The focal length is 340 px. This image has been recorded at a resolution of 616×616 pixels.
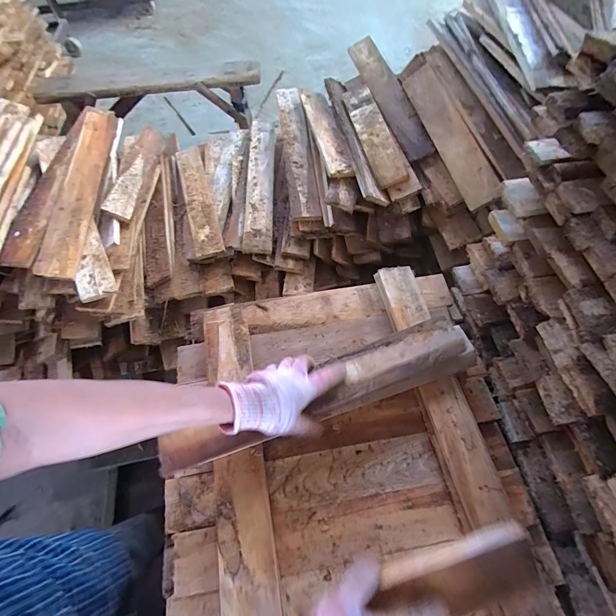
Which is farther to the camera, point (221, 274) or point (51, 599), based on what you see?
point (221, 274)

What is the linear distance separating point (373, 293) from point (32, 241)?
0.743 m

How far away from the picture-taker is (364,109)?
0.877m

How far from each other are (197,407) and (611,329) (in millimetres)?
461

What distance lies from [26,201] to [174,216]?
32.9 centimetres

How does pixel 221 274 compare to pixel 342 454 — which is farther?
pixel 221 274

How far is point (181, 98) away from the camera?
2.101 meters

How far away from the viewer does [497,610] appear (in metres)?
0.422

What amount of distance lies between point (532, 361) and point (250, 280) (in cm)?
64.6

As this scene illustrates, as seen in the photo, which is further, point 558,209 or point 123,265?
point 123,265

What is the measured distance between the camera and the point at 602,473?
403mm

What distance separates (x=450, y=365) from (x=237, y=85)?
4.940 feet

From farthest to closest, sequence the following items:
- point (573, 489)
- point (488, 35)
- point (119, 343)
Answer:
point (119, 343)
point (488, 35)
point (573, 489)

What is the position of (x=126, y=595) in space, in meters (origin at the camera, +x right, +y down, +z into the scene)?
(-0.326, 0.516, 0.612)

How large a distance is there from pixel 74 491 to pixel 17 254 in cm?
83.6

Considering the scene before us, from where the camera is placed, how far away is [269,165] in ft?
3.175

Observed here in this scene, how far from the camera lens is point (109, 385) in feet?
1.139

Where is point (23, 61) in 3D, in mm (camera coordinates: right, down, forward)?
(-1509, -1306, 1807)

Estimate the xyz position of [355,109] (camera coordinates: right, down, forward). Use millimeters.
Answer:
(122, -512, 883)

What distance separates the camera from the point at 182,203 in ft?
3.221

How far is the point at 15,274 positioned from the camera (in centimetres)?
76.3

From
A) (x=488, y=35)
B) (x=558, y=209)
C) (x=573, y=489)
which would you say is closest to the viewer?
(x=558, y=209)

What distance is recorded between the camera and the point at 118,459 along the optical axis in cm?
106.2
